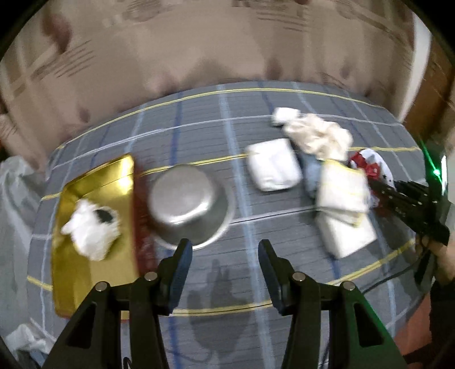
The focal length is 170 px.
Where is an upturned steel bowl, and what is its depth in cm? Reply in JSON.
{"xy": [188, 204], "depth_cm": 19.8}
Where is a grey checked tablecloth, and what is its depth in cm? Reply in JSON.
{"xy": [227, 283], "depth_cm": 18.4}
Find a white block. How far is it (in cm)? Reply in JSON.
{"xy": [346, 233], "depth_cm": 17.3}
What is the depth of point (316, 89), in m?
0.39
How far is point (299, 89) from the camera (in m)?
0.38
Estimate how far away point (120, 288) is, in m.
0.07
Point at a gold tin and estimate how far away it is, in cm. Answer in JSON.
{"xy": [94, 272], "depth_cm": 19.2}
